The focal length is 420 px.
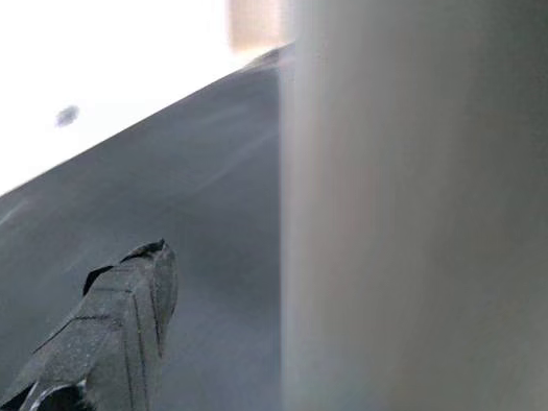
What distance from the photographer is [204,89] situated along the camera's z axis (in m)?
0.585

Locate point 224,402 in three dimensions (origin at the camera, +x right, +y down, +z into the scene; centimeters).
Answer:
(-2.3, 9.1, 19.4)

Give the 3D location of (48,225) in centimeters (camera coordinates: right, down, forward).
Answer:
(-17.2, 1.5, 31.8)

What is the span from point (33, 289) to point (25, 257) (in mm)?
38

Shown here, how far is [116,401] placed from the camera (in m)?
0.066

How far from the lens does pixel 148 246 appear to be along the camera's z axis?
0.107 meters

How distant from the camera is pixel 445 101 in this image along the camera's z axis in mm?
63

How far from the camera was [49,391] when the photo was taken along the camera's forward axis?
0.058 m

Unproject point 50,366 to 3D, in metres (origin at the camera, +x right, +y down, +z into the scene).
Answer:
(-0.033, 0.024, 0.062)

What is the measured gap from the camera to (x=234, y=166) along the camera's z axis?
0.391 meters

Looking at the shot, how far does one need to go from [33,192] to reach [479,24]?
1.262 ft

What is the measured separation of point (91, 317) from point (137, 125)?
1.461ft

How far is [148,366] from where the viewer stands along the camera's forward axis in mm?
78

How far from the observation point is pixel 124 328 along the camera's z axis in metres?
0.071

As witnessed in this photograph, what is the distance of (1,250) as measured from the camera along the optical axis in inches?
11.50

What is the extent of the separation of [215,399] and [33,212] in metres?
0.231
